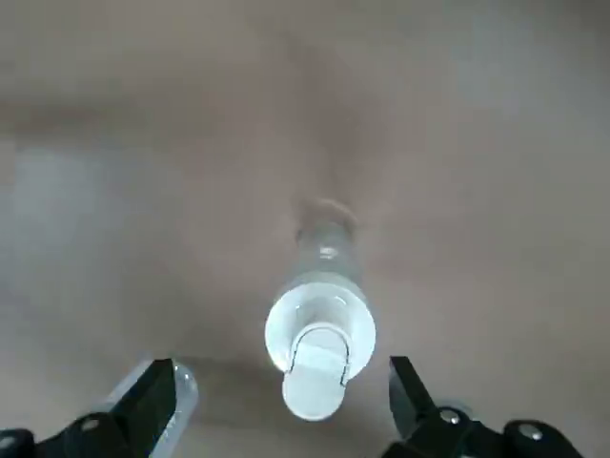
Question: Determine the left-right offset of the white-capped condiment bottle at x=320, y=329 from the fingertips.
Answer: Roughly 1.5 cm to the right for the white-capped condiment bottle at x=320, y=329.

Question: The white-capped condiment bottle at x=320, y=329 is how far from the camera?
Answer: I'd say 16.9 cm.

